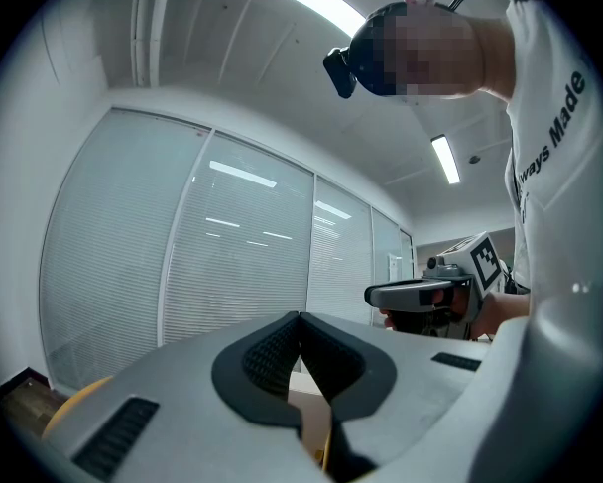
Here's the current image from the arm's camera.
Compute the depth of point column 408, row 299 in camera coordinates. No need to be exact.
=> approximately 0.13 meters
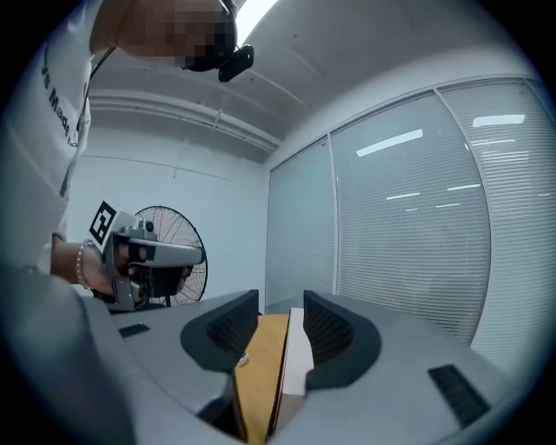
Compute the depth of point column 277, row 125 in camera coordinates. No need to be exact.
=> approximately 2.12 meters
